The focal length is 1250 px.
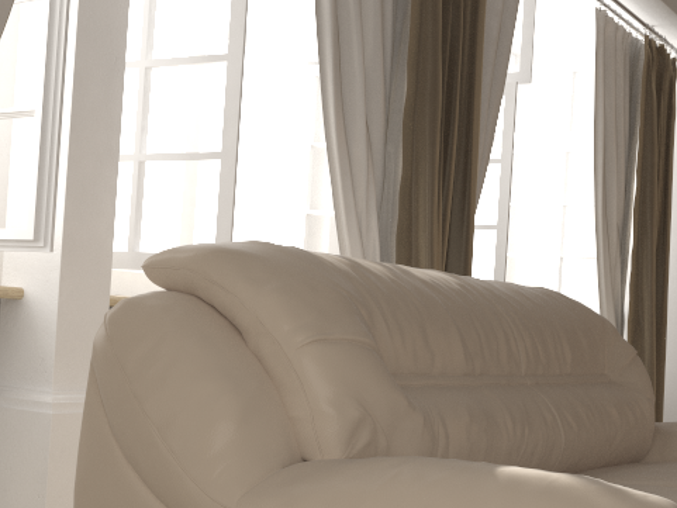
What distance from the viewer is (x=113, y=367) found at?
2.05m

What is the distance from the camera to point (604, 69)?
18.6 ft

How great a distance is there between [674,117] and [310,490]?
4.86 meters

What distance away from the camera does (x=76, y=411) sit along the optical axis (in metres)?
3.11

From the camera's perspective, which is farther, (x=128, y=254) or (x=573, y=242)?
(x=573, y=242)

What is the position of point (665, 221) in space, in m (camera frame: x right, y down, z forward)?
(1.58, -0.15, 6.21)

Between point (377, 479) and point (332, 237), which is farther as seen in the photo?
point (332, 237)

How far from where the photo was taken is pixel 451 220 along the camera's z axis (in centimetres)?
413

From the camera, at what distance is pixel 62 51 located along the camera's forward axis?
9.15 feet

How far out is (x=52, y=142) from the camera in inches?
109

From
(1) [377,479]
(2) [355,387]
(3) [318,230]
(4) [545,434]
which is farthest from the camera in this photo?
(3) [318,230]

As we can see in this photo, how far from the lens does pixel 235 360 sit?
2017 millimetres

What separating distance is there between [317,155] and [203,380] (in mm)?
3147

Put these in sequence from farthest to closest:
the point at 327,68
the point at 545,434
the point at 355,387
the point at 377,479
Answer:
the point at 327,68 → the point at 545,434 → the point at 355,387 → the point at 377,479

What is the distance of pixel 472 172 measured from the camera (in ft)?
13.6

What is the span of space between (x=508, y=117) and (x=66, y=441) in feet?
8.85

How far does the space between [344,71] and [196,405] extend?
6.17ft

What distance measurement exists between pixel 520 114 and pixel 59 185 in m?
4.18

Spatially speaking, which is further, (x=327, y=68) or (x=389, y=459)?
(x=327, y=68)

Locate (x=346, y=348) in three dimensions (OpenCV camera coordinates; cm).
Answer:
(1, 15, 204)

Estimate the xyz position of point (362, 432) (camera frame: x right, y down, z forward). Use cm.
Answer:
(4, 29, 201)

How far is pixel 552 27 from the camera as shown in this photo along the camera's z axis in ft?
20.7

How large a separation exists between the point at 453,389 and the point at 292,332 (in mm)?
496
